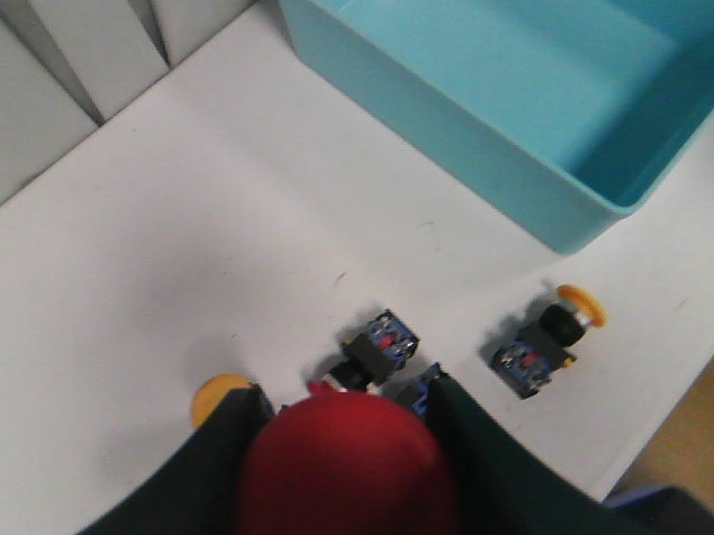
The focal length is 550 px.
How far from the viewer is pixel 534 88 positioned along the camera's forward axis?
17.34 inches

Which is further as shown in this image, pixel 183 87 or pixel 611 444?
pixel 183 87

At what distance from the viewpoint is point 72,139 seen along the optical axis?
1.451 feet

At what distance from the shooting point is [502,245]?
41.2 centimetres

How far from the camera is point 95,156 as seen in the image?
17.30 inches

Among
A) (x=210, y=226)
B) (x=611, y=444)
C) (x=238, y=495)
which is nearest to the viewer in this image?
(x=238, y=495)

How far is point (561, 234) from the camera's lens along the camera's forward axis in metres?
0.376

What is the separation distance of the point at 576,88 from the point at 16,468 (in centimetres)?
49.2

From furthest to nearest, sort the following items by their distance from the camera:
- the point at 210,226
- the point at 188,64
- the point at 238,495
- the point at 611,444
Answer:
the point at 188,64 → the point at 210,226 → the point at 611,444 → the point at 238,495

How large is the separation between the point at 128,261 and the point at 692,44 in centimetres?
47.2

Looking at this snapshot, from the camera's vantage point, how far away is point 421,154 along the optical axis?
43.4cm

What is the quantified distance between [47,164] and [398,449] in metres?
0.450

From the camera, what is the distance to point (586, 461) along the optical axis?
14.72 inches

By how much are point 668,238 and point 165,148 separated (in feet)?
1.289

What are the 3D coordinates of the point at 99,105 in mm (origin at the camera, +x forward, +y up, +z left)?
(441, 130, 206)

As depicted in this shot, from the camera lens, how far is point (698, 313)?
1.307 ft

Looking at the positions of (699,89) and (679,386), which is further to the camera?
(699,89)

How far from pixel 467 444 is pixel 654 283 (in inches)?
14.93

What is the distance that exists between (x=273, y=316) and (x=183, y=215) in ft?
0.356

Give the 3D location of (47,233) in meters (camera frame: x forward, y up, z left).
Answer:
(0.424, 0.026, 0.236)

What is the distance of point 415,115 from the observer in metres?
0.382

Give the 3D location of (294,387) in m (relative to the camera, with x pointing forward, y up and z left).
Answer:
(0.384, -0.082, 0.043)

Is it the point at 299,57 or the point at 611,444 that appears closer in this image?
the point at 611,444
